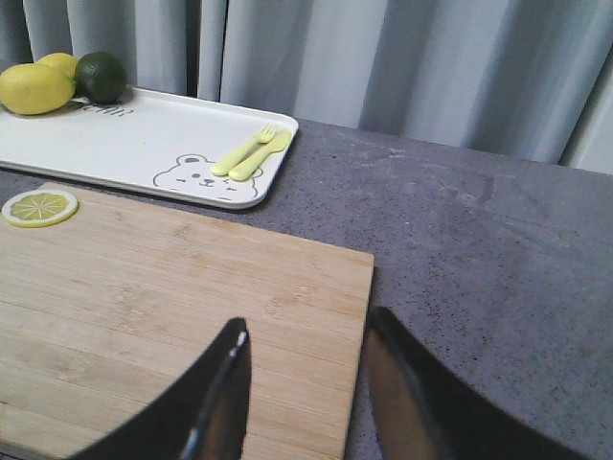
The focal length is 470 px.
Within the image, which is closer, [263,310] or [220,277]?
[263,310]

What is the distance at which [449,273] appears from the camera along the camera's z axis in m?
0.444

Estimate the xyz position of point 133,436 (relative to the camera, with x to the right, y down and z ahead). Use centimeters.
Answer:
(-2.4, 3.1, 6.7)

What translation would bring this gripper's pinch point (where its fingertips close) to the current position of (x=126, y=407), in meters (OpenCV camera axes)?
(-0.105, 0.077, 0.158)

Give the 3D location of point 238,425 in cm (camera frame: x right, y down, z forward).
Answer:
(-1.2, 3.9, 9.0)

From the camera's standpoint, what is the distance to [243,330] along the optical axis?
0.343 feet

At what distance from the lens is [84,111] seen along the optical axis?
0.641 m

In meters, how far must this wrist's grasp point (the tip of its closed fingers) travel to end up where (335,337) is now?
0.226

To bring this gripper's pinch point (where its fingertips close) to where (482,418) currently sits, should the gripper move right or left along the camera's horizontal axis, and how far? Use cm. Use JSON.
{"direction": "right", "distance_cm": 2.3}

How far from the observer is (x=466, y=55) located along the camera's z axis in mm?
661

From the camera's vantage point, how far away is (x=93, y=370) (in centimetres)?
29.3

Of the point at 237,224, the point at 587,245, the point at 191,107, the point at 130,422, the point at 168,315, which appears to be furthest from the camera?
the point at 191,107

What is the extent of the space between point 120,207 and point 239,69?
363mm

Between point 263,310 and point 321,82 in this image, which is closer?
point 263,310

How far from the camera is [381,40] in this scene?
672 mm

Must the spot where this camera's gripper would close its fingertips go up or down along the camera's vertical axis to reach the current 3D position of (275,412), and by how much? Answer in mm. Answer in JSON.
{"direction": "down", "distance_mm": 83}

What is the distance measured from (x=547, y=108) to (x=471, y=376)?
0.494 metres

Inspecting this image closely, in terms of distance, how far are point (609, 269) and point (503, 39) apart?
0.336m

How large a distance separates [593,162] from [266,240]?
526mm

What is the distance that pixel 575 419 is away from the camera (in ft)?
1.055

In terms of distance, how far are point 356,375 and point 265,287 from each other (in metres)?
0.101

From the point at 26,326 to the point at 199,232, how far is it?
153 millimetres

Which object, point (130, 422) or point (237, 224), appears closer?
point (130, 422)

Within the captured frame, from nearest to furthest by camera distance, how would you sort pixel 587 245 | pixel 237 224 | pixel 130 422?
pixel 130 422, pixel 237 224, pixel 587 245

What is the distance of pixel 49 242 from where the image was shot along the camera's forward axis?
38.8 centimetres

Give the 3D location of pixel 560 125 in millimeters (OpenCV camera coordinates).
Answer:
(370, -135, 684)

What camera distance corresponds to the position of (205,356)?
0.303 ft
